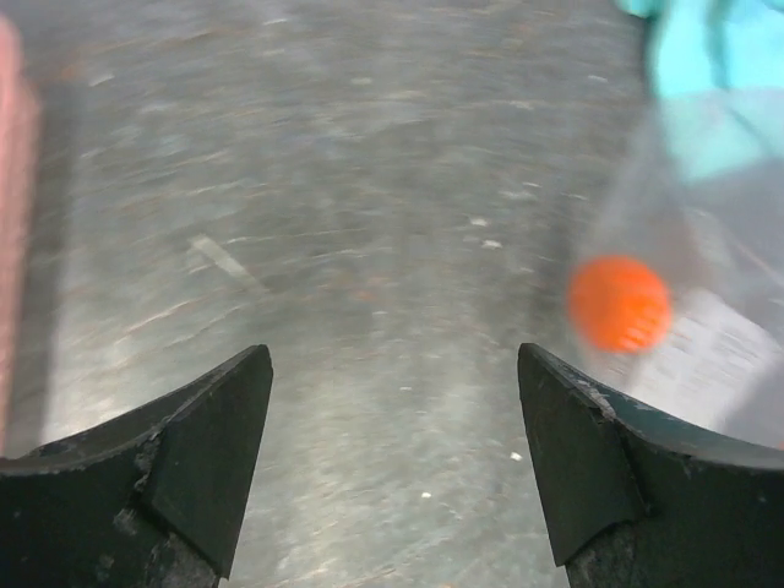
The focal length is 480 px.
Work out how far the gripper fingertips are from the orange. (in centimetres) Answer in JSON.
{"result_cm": 29.4}

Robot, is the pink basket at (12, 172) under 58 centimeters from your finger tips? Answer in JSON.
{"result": true}

